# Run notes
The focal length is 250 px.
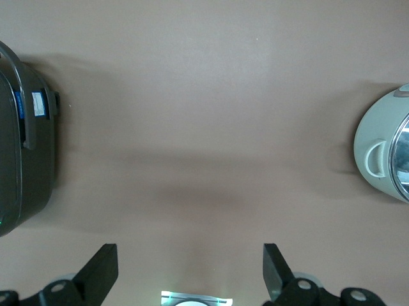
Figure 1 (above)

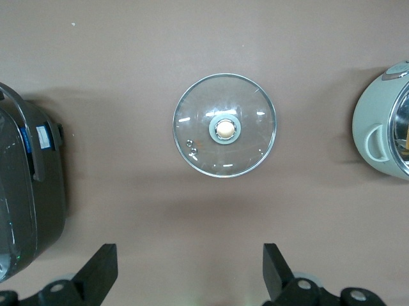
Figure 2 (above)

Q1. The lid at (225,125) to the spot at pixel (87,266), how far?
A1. about 43.5 cm

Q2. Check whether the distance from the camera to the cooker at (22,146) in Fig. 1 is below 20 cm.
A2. nope

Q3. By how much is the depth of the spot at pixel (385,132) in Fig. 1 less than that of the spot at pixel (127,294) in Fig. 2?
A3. 19.0 cm

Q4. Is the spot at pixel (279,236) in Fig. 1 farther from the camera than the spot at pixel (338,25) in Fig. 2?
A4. yep

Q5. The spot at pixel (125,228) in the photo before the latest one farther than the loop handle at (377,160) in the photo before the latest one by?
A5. about 15.6 cm

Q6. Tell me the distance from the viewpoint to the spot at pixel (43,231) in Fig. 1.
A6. about 62.4 cm

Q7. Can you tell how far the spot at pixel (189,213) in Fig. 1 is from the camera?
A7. about 61.0 cm

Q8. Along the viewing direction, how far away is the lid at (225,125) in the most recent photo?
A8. about 52.7 cm

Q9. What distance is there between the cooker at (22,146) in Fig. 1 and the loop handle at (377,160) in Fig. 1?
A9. about 64.7 cm

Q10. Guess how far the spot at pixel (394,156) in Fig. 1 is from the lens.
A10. about 44.3 cm

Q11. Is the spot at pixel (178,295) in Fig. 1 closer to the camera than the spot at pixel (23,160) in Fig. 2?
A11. nope

